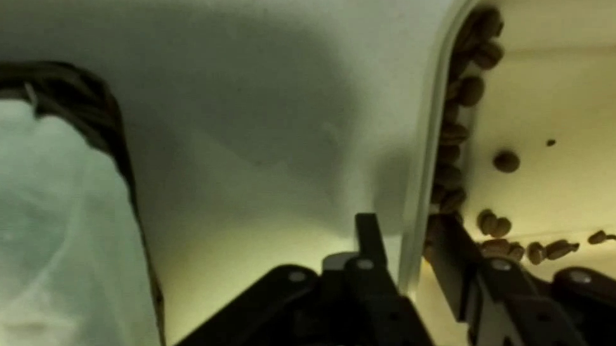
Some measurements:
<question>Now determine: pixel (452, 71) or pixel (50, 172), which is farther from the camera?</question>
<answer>Pixel (452, 71).</answer>
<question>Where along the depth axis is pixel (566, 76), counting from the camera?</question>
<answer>157 mm.</answer>
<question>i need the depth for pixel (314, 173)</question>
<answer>171 mm.</answer>
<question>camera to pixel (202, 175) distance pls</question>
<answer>165 mm.</answer>
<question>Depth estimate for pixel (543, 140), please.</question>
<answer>168 mm.</answer>
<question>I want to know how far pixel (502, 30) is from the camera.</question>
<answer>146 mm.</answer>
